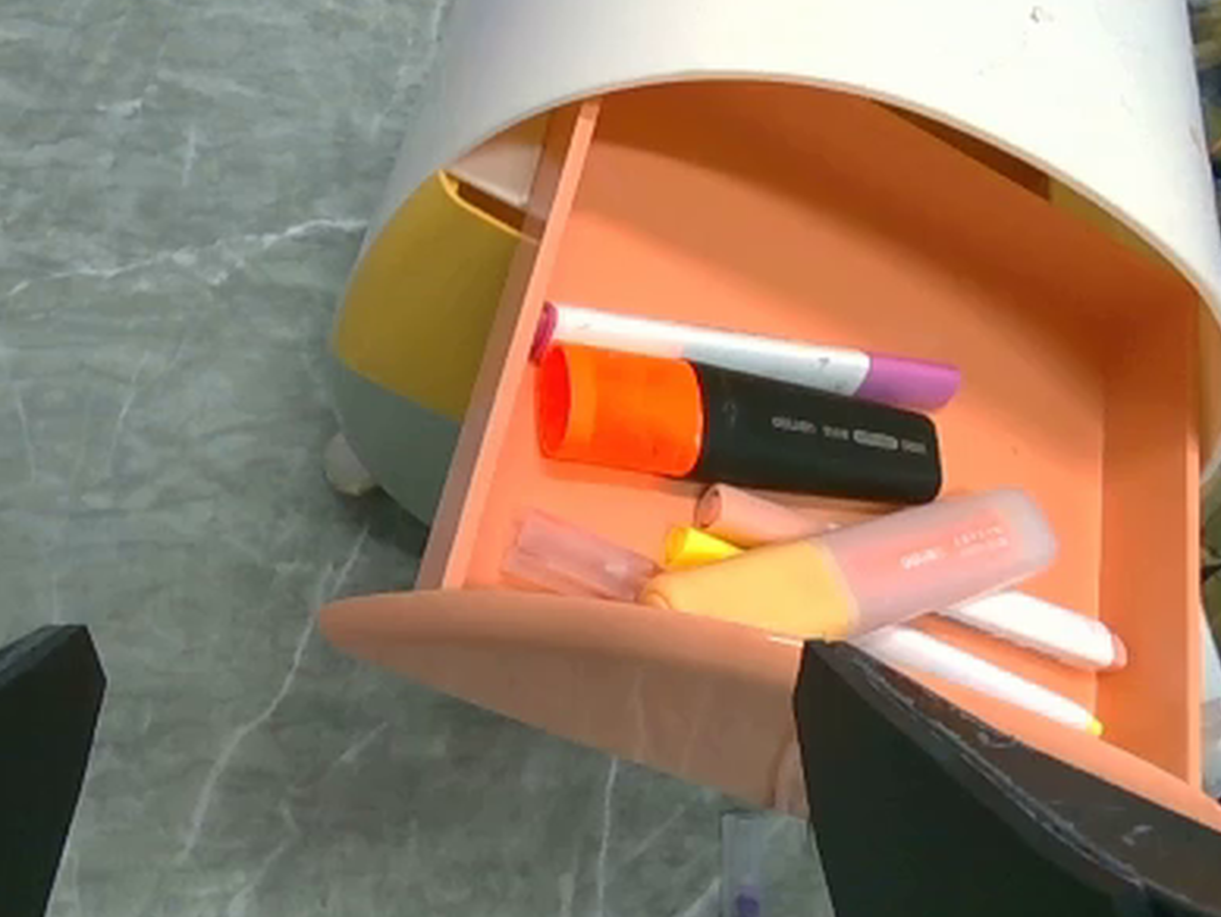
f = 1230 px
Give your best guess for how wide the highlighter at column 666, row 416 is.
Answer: 25 mm
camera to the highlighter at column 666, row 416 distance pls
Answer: 263 mm
